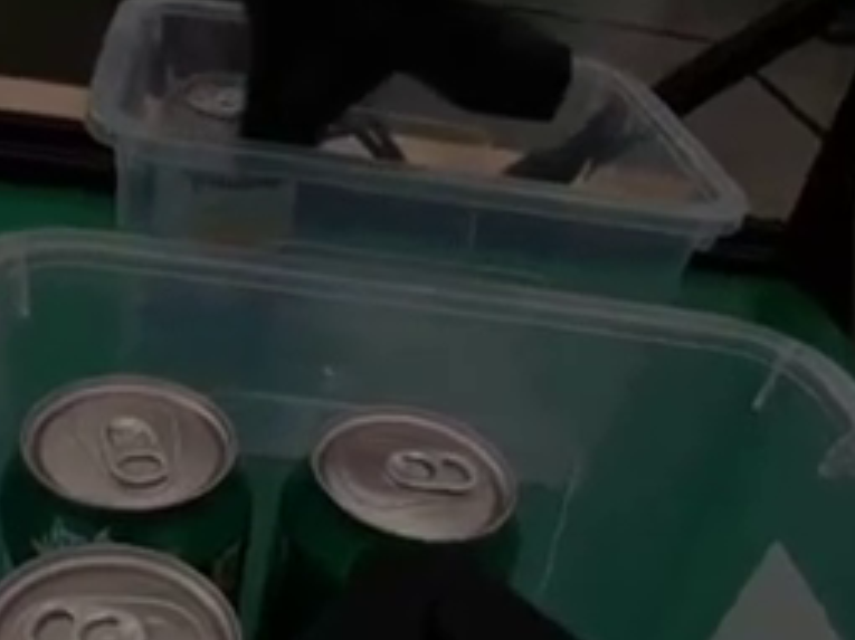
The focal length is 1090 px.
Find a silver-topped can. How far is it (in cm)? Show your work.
Position in the image: (122, 474)
Endpoints: (13, 457), (250, 500)
Apparent size = sqrt((250 - 13)^2 + (500 - 457)^2) = 241 px
Actual size: about 5.9 cm
Distance from the camera = focal length * actual size / apparent size = 1090 * 5.9 / 241 = 26.7 cm
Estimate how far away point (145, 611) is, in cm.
22.6
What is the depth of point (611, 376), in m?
0.32
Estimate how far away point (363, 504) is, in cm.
27.0
